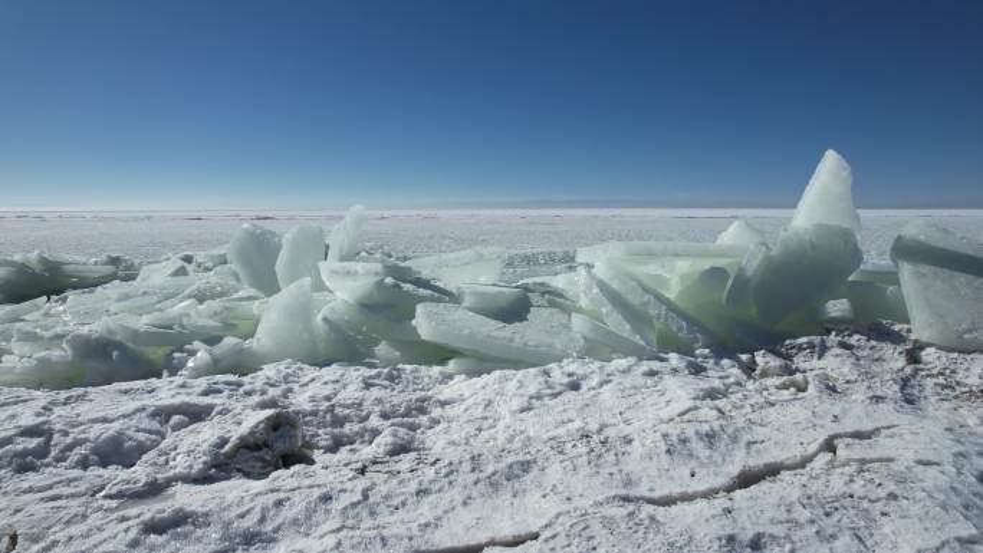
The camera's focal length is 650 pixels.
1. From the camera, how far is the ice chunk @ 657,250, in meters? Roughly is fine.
4.4 m
